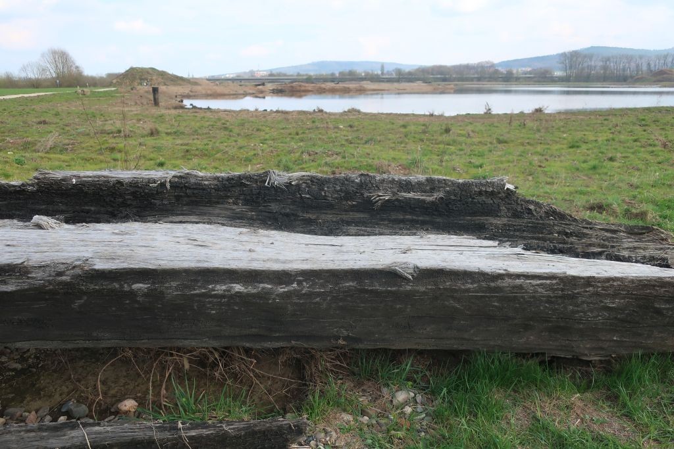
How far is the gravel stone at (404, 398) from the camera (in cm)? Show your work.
Endpoints: (392, 398), (414, 395)
True size ≈ 11.5 cm
Apparent size = √((414 - 392)² + (398 - 395)²) = 22 px
Focal length ≈ 450 px
Depth = focal length × true size / apparent size = 450 × 11.5 / 22 = 235.2 cm
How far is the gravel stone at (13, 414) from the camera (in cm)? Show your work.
Endpoints: (2, 412), (23, 412)
True size ≈ 10.2 cm
Apparent size = 23 - 2 = 21 px
Depth = focal length × true size / apparent size = 450 × 10.2 / 21 = 218.6 cm
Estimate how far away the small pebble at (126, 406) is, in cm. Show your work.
Endpoints: (116, 406), (138, 406)
True size ≈ 10.6 cm
Apparent size = 138 - 116 = 22 px
Depth = focal length × true size / apparent size = 450 × 10.6 / 22 = 216.8 cm
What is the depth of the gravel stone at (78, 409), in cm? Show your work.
Endpoints: (68, 411), (88, 411)
True size ≈ 10.1 cm
Apparent size = 88 - 68 = 20 px
Depth = focal length × true size / apparent size = 450 × 10.1 / 20 = 227.2 cm
